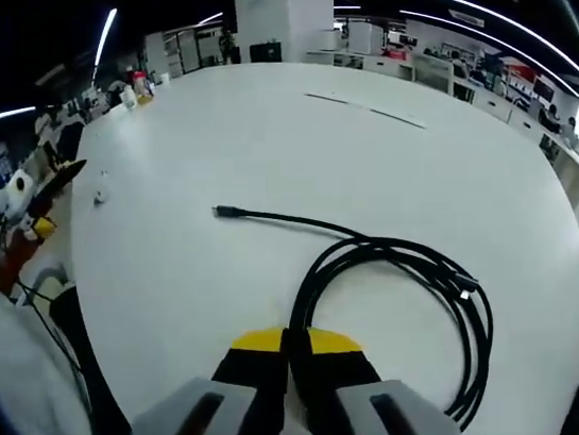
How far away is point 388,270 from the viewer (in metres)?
0.16

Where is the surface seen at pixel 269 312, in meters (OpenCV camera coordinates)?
(-0.014, 0.065, 0.145)

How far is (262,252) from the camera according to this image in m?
0.18

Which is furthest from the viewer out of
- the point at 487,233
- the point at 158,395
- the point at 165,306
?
the point at 487,233

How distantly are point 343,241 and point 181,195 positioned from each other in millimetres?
192

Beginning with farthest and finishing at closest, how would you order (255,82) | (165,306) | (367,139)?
(255,82) → (367,139) → (165,306)

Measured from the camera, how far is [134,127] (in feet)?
1.72

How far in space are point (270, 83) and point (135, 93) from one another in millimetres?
682

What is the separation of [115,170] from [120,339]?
13.50 inches

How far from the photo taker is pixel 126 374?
0.341ft

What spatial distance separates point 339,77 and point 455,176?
26.37 inches

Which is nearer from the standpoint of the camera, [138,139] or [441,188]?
[441,188]

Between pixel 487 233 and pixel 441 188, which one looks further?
pixel 441 188

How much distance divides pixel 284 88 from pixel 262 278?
0.59 metres

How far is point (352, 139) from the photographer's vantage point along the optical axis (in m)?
0.31

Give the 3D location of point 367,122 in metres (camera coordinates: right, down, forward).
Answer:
(0.139, -0.174, 0.366)

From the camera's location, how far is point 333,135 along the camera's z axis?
326 millimetres

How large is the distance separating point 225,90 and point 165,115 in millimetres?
219

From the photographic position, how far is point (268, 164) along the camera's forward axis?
0.28 metres

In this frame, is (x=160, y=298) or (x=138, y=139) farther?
(x=138, y=139)

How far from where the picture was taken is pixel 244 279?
16.5 centimetres

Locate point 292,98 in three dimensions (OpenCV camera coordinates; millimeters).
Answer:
(6, -289, 489)

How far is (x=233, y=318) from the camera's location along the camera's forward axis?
0.14 metres
